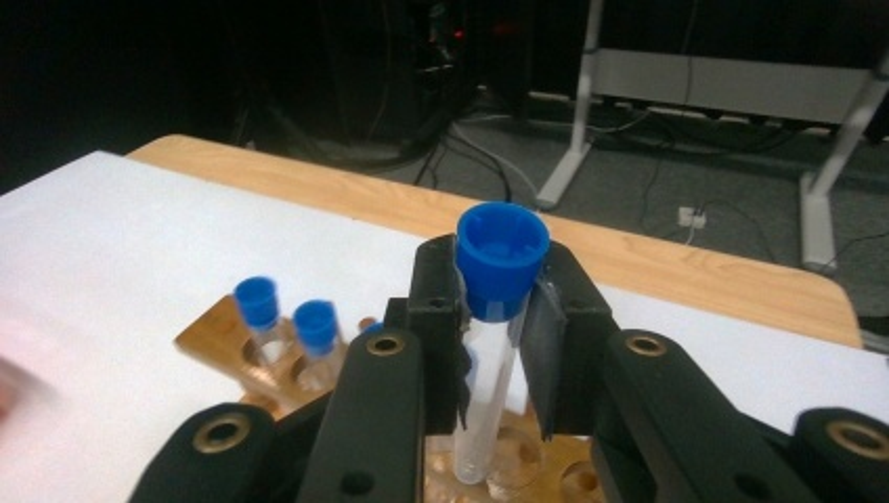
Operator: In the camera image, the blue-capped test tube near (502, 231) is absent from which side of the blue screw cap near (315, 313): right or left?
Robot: left
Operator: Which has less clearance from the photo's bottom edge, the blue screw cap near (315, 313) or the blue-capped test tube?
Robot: the blue screw cap
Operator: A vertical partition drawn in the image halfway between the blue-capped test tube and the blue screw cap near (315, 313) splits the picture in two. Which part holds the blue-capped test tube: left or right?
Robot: right
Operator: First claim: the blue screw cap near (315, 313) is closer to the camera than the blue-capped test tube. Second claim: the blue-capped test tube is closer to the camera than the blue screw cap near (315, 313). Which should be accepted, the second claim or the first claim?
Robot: the second claim
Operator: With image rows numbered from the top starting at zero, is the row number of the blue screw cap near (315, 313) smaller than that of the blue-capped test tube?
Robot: no
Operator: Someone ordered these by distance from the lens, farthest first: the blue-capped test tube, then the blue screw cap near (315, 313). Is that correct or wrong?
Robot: wrong
